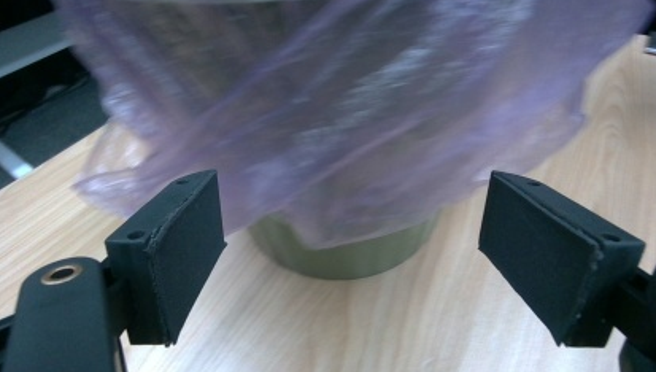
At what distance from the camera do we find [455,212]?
0.27m

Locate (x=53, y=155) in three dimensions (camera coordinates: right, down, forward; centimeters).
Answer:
(-116.3, -13.1, 143.4)

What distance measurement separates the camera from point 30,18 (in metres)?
1.57

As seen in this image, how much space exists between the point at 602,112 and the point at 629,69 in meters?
0.10

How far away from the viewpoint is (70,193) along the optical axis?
32.1cm

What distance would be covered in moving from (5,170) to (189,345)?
167.0 cm

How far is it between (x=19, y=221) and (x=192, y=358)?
8.84 inches

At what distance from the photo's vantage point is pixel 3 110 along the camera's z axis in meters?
1.61

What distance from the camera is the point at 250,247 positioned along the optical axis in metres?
0.26

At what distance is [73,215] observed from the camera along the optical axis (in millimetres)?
301

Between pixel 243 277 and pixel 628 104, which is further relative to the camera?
pixel 628 104

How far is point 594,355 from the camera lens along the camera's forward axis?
0.646 ft

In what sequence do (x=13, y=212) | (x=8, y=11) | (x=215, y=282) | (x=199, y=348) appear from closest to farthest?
(x=199, y=348) → (x=215, y=282) → (x=13, y=212) → (x=8, y=11)

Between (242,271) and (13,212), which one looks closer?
(242,271)

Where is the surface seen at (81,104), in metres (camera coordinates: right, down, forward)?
(-1.231, -0.409, 1.696)

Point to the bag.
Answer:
[345, 115]

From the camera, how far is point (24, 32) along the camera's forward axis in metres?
1.48

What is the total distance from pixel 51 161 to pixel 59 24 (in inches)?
66.91
